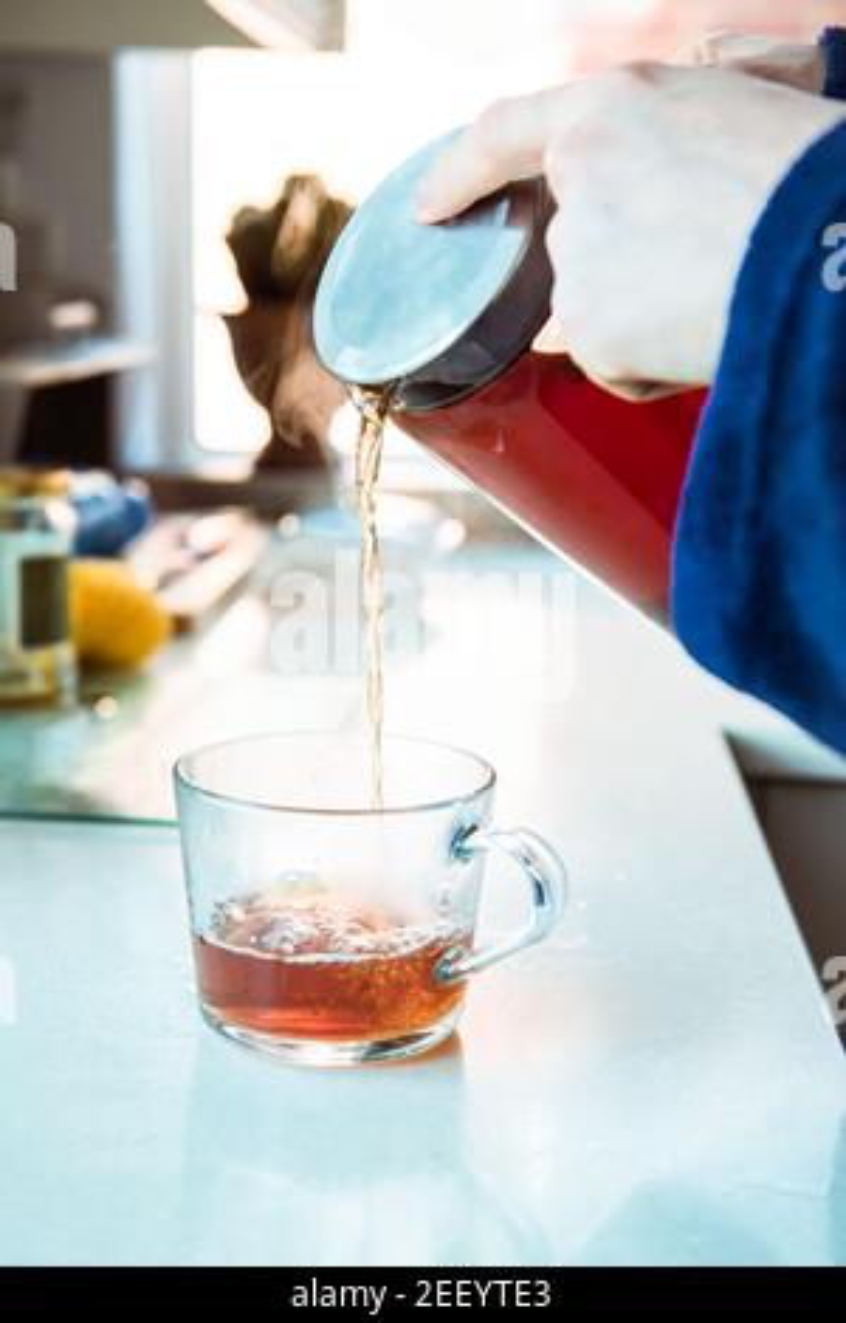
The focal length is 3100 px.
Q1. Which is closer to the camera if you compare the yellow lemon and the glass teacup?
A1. The glass teacup

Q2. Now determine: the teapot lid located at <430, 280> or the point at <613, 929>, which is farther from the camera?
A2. The point at <613, 929>

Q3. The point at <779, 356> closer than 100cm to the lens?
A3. Yes

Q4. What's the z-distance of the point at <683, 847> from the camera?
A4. 124.4cm

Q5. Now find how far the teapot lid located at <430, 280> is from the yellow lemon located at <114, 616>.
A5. 69.3cm

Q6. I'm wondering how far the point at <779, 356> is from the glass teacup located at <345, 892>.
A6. 25.8cm

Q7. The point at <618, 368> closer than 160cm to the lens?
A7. Yes

